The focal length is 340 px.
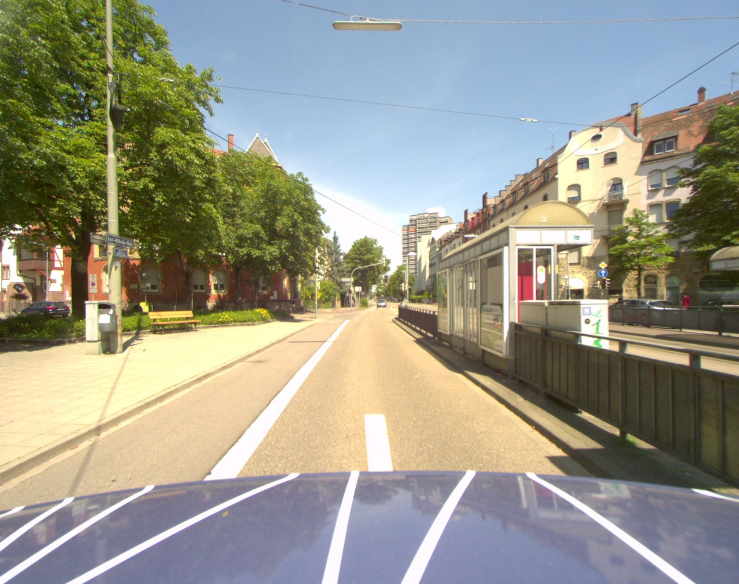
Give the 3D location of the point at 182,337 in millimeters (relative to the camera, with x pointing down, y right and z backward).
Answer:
(1757, -7242, -12836)

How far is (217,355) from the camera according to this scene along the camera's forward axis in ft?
31.0

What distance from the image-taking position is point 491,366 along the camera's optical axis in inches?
257

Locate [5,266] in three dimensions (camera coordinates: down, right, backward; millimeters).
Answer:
(-3122, -45009, -40383)

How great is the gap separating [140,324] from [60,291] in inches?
1583

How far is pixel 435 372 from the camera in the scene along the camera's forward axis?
757 cm

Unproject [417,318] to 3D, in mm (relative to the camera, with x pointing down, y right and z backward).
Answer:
(1191, 2131, -15432)

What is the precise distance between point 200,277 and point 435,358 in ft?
106

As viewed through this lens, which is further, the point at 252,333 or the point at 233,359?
the point at 252,333

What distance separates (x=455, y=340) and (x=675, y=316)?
35.1ft

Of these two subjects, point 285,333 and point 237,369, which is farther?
point 285,333

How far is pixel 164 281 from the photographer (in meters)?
31.9

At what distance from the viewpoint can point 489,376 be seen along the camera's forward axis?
262 inches

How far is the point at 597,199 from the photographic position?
126ft

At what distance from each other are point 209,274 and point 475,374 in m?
34.0

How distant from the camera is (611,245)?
37835 mm

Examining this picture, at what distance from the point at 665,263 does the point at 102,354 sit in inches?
1760

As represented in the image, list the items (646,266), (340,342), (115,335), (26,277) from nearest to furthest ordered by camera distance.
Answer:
(115,335) → (340,342) → (646,266) → (26,277)

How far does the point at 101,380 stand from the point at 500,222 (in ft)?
192

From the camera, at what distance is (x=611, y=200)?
37004 mm

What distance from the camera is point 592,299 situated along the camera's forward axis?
38.3 m

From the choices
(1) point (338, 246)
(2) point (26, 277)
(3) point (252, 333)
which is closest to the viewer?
(3) point (252, 333)

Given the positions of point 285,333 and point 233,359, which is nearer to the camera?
point 233,359
